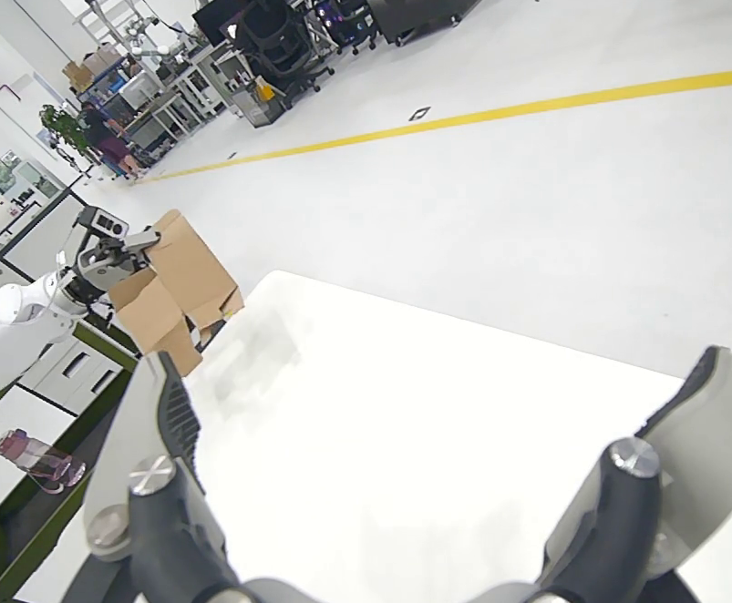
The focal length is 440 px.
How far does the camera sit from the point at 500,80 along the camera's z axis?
226.6 centimetres

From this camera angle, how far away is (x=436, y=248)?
1.660 metres

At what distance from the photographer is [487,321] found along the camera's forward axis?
129.8cm

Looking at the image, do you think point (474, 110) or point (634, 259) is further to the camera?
point (474, 110)

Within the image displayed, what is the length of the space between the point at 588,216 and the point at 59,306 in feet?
4.524

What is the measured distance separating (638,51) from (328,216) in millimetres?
1619

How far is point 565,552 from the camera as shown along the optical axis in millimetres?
66

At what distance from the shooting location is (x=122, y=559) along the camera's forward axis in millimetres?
78

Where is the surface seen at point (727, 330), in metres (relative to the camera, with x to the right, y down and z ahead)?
(0.814, 0.060, 0.877)

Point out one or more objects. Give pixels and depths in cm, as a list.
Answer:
- dark green bench (19, 495): 111.8 cm
- carton (178, 289): 62.7 cm

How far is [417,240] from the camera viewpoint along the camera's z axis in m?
1.755

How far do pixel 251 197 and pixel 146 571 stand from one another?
125.66 inches

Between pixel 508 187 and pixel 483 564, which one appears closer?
pixel 483 564

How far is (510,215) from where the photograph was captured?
1553mm

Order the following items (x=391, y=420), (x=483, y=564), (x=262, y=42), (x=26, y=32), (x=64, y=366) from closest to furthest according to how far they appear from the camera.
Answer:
(x=483, y=564), (x=391, y=420), (x=64, y=366), (x=262, y=42), (x=26, y=32)

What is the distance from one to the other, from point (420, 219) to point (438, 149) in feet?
1.744

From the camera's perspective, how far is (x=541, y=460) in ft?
1.140

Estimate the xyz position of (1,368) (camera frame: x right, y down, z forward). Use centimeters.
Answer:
(-52.1, 9.5, 63.8)
